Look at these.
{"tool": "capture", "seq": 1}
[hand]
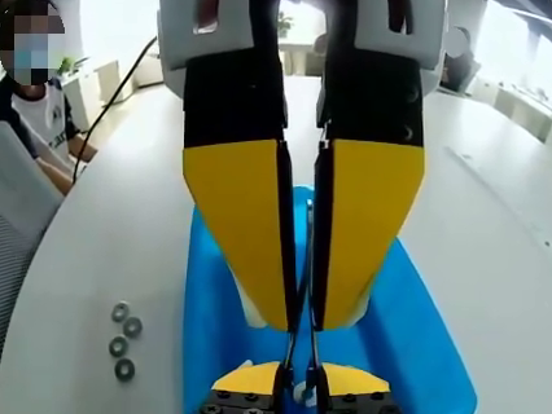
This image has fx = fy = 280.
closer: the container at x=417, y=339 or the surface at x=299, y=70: container at x=417, y=339
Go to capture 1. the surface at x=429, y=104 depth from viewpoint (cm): 60.8
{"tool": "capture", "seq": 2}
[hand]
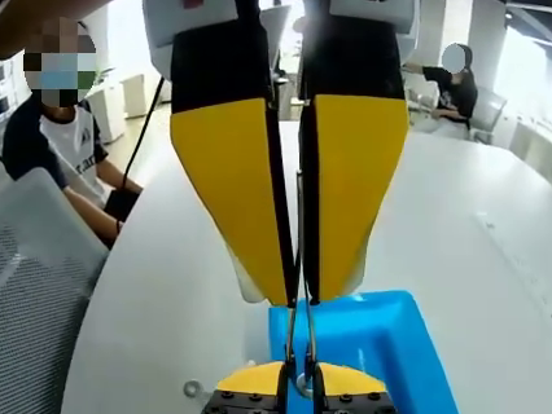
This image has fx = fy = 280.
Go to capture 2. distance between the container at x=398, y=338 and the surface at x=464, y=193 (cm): 40.0
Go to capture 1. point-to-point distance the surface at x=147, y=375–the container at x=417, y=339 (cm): 16.0
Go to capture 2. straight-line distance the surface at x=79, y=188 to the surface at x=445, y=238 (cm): 84.6
